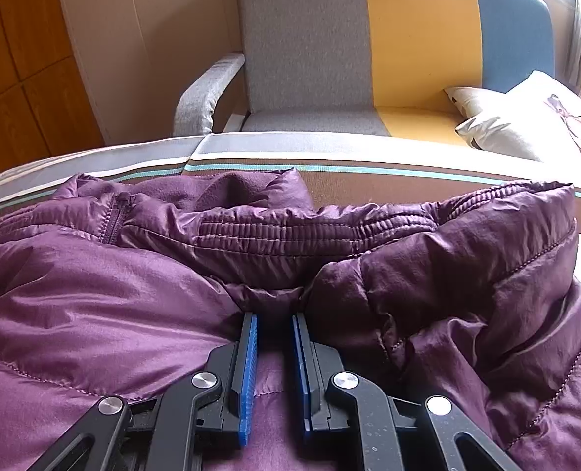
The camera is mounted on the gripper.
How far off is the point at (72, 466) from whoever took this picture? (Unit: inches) 1.5 inches.
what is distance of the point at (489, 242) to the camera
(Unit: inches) 3.6 inches.
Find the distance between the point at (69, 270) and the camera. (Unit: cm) 9.8 centimeters.
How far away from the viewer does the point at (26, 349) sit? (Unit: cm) 7.7 centimeters.
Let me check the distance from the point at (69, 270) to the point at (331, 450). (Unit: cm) 11.2 centimeters.
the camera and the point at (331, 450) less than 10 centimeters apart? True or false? True.
